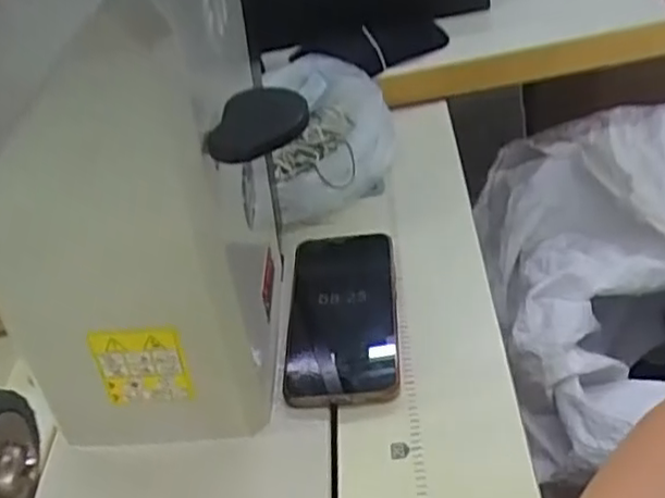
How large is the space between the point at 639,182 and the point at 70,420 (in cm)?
60.7

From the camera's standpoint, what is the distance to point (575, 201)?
78.9cm

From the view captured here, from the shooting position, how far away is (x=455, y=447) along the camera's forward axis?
1.425ft

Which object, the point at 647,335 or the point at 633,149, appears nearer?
the point at 633,149

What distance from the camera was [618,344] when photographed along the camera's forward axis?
87.5 cm

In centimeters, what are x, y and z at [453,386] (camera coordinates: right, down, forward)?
(7.8, 8.9, 46.7)

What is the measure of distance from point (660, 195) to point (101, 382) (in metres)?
0.605

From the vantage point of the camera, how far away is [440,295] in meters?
0.524

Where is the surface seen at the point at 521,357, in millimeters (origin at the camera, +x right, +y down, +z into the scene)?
(168, 96, 641)

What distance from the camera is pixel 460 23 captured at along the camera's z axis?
811mm

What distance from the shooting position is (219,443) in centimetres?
44.8

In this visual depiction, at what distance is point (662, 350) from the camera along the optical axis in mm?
882

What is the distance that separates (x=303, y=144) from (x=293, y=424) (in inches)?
11.59

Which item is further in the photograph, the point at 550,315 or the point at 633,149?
the point at 633,149

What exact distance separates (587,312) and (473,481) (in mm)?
325

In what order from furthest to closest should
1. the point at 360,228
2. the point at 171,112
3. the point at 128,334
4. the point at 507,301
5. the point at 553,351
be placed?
the point at 507,301, the point at 553,351, the point at 360,228, the point at 128,334, the point at 171,112

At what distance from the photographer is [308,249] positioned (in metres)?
0.564

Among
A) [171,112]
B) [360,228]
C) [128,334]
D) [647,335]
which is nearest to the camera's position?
[171,112]

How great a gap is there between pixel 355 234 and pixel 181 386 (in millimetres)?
210

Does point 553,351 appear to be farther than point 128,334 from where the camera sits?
Yes

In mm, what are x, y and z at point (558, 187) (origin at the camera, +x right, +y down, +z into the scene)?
(253, -69, 803)

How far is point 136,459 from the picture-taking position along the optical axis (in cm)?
44.1

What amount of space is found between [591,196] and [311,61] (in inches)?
13.80
